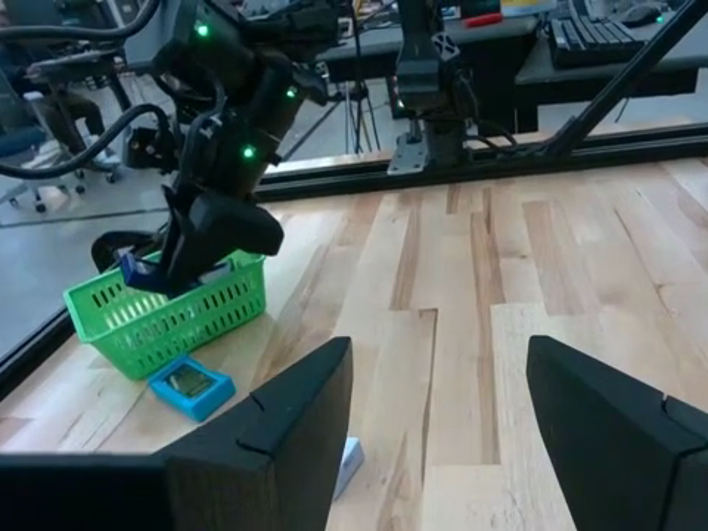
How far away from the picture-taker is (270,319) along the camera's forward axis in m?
0.44

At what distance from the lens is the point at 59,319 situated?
483 mm

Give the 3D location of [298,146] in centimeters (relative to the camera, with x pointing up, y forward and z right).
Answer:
(93.1, 381.6, -42.6)

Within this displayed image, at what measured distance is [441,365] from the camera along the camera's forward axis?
1.104ft

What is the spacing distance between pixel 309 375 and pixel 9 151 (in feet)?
14.50

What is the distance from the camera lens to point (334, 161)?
0.75 metres

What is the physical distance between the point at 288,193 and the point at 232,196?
0.31 meters

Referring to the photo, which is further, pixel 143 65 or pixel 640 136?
pixel 640 136

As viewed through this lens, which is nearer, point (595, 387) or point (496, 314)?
point (595, 387)

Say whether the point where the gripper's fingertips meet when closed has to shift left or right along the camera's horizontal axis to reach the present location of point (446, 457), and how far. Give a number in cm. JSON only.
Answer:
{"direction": "right", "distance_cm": 3.2}

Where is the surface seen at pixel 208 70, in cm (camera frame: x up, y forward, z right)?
(13.6, 34.2, -10.0)

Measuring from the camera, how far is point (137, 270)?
40.6cm

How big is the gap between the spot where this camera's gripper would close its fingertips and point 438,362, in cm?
24.1

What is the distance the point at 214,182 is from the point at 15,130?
4.23 metres

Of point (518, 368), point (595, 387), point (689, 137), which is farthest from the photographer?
point (689, 137)

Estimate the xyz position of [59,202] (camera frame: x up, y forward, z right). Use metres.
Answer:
(0.503, 4.060, -2.355)

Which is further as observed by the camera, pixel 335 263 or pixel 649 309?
pixel 335 263

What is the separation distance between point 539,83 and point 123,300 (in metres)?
0.74

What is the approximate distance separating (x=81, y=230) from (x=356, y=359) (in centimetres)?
356.3

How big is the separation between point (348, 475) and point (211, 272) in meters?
0.23

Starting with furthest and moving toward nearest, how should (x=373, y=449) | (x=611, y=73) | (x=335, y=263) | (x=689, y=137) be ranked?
(x=611, y=73)
(x=689, y=137)
(x=335, y=263)
(x=373, y=449)

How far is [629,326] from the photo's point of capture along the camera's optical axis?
326mm

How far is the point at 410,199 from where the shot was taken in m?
0.60

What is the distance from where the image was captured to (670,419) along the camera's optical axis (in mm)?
62

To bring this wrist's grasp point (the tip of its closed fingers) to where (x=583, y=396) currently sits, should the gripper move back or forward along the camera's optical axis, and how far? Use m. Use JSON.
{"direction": "back", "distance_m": 0.031}

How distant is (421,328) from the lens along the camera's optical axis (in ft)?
1.24

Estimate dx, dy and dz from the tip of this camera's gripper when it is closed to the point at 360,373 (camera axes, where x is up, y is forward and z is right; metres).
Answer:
(-0.059, 0.240, -0.015)
